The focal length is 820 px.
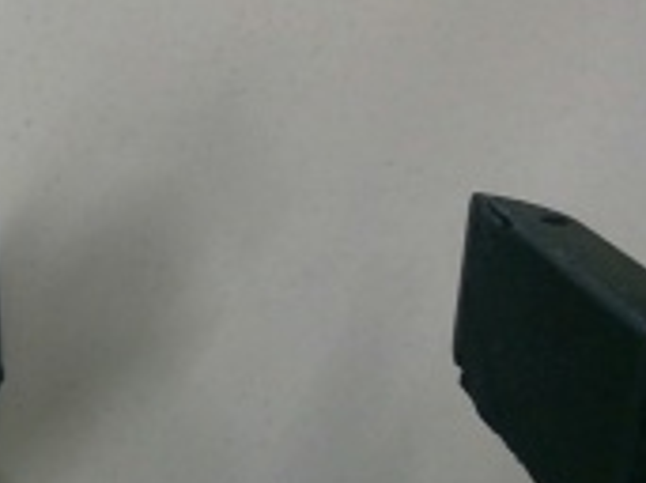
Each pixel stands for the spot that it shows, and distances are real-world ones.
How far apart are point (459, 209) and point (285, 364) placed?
0.05 metres

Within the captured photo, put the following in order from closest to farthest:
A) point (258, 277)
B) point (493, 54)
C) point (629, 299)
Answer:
point (629, 299), point (258, 277), point (493, 54)

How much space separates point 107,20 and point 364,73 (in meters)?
0.05

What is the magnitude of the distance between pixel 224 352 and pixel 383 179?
0.151 ft

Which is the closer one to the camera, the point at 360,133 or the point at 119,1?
the point at 119,1

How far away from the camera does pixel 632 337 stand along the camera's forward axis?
7.8cm

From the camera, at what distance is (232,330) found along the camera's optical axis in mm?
143

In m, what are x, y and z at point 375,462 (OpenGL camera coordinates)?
(0.009, -0.040, -0.154)

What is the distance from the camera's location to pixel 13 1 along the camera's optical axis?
128mm

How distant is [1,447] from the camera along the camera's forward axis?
12.1cm

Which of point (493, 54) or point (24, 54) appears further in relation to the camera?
point (493, 54)

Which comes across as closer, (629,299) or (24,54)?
(629,299)

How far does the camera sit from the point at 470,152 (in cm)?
17.1

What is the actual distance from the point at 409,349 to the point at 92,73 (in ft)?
0.25

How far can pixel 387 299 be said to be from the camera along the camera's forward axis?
159mm

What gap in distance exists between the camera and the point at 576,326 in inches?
3.39

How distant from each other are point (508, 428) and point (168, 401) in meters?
0.06

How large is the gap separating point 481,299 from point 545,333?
0.01 m

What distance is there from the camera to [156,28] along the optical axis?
0.460 ft

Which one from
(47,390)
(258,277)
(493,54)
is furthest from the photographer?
(493,54)

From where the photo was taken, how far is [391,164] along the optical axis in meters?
0.16

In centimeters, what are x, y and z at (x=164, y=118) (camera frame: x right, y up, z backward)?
(-2.8, 2.1, -13.9)

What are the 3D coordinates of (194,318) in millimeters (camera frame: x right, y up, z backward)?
(-22, -13, -139)
